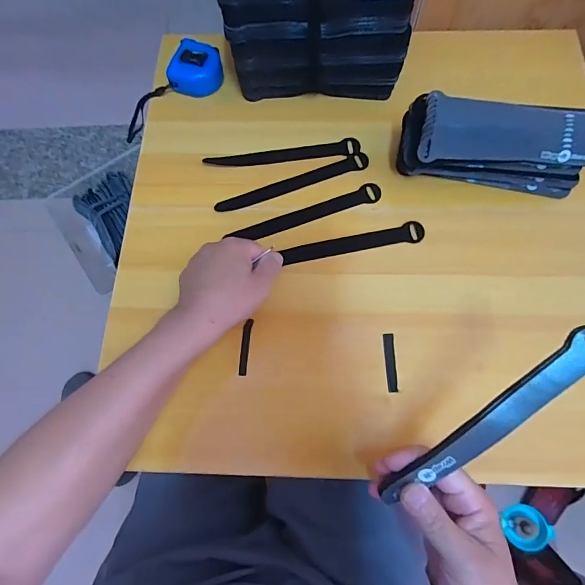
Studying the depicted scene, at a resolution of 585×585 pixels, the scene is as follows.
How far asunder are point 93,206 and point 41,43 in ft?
5.664

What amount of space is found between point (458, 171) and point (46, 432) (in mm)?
487

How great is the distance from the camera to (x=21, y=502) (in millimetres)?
258

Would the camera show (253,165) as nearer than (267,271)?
No

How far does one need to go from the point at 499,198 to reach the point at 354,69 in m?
0.235

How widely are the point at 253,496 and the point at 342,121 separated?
518mm

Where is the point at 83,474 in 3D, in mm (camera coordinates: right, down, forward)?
(-148, 129, 281)

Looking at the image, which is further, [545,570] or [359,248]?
[545,570]

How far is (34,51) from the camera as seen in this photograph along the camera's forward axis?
2008mm

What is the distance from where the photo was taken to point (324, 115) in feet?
1.756

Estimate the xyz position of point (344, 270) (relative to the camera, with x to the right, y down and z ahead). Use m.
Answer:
(0.061, -0.026, 0.469)

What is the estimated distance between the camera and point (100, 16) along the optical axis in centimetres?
207.4

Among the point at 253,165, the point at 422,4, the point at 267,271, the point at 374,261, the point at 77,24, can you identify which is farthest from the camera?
the point at 77,24

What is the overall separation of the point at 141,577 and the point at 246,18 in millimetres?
598

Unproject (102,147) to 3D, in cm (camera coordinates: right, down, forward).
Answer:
(-54.3, -41.2, 113.0)

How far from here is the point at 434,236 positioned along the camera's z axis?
479 millimetres

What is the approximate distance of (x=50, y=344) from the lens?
1.185 meters

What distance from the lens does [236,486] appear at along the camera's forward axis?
52.8 cm

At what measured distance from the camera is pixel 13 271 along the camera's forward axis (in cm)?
110.0

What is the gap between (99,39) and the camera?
214.7 cm

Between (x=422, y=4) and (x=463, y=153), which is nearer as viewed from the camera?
(x=463, y=153)

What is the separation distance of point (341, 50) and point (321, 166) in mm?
129

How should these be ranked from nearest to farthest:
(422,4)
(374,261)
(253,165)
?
(374,261)
(253,165)
(422,4)
